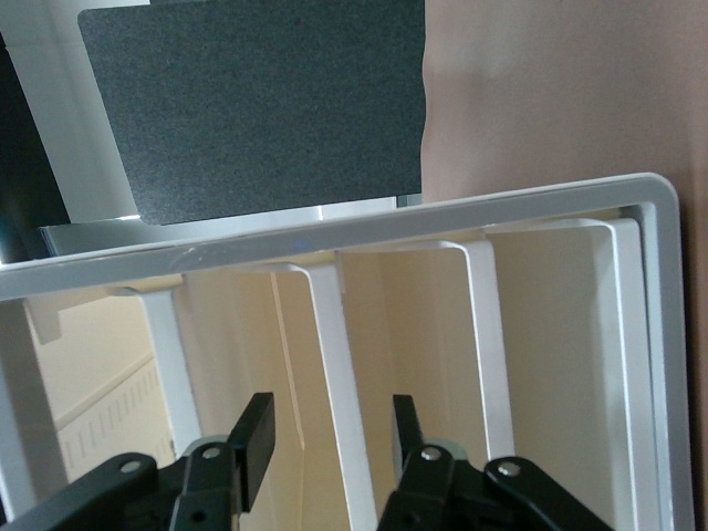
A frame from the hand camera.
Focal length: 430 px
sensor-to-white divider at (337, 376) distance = 17.6 centimetres
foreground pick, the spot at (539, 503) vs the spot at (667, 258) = The spot at (539, 503)
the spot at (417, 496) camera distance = 9.2 centimetres
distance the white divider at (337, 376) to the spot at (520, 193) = 10.6 centimetres
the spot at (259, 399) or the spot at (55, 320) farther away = The spot at (55, 320)
